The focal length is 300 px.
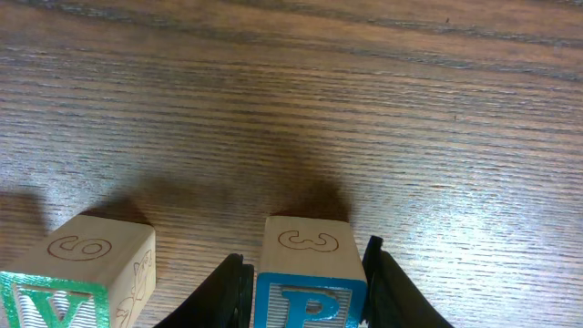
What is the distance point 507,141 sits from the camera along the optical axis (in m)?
0.096

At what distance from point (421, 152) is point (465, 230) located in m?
0.036

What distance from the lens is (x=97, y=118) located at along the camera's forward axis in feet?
0.316

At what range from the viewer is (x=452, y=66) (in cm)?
8.9

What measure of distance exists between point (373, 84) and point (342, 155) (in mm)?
25

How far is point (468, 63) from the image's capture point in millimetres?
88

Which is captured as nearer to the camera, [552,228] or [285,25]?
[285,25]

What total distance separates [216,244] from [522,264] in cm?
11.8

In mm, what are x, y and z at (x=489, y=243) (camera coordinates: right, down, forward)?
(75, 30, 110)

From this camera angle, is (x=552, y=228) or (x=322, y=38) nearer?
(x=322, y=38)

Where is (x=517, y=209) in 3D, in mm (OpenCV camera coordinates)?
(82, 16, 105)

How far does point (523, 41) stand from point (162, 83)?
0.109 m

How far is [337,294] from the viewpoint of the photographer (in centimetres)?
8.0

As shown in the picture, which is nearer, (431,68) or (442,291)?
(431,68)

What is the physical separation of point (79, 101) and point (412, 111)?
0.107m

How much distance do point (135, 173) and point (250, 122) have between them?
4.5cm

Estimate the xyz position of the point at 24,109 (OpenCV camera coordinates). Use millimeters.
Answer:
(-87, -17, 96)

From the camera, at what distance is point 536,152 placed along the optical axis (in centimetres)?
9.7

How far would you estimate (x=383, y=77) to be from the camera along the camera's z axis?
90 millimetres

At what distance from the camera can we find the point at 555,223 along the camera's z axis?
0.106 metres

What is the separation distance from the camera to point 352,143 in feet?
0.322
